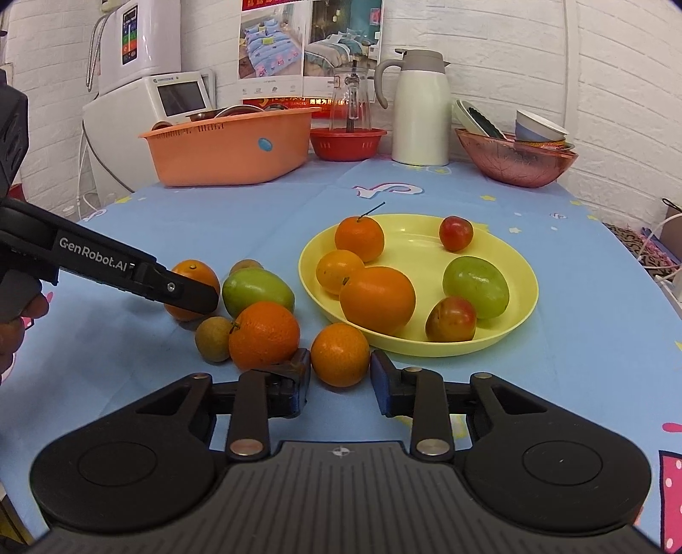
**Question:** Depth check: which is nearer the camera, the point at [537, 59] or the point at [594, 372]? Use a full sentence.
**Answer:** In this photo, of the point at [537, 59] and the point at [594, 372], the one closer to the camera is the point at [594, 372].

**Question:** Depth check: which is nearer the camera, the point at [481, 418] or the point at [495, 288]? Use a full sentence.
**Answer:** In this photo, of the point at [481, 418] and the point at [495, 288], the one closer to the camera is the point at [481, 418].

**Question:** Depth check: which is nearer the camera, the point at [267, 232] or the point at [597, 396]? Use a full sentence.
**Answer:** In this photo, of the point at [267, 232] and the point at [597, 396], the one closer to the camera is the point at [597, 396].

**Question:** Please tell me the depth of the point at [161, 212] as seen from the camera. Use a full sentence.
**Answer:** From the viewpoint of this photo, the point at [161, 212] is 16.3 in away.

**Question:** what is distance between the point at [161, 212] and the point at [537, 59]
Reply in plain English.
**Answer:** Straight-line distance, the point at [161, 212] to the point at [537, 59]: 32.6 in.

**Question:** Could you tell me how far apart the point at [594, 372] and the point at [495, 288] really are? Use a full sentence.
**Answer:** Between the point at [594, 372] and the point at [495, 288], the distance is 3.7 in.

